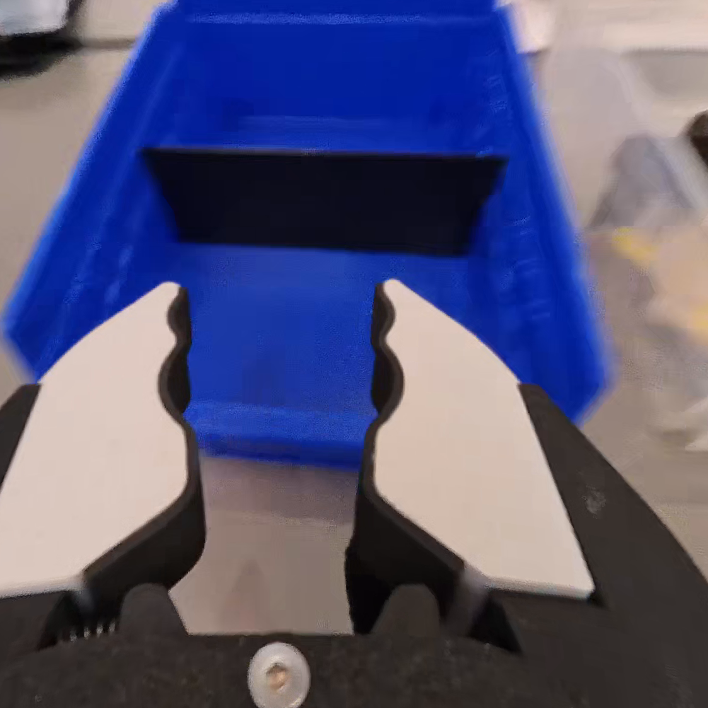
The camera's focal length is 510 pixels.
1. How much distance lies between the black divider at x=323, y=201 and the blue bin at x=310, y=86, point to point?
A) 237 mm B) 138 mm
B) 138 mm
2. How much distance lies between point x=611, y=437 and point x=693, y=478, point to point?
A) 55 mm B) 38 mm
B) 38 mm
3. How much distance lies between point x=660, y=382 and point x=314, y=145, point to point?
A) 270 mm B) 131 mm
A) 270 mm
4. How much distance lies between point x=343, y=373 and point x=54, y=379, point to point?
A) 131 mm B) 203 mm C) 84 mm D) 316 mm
B) 203 mm
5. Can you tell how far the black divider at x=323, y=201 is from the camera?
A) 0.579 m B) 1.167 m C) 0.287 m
C) 0.287 m
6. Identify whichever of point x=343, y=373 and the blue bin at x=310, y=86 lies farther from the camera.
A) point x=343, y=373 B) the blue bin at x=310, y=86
B) the blue bin at x=310, y=86
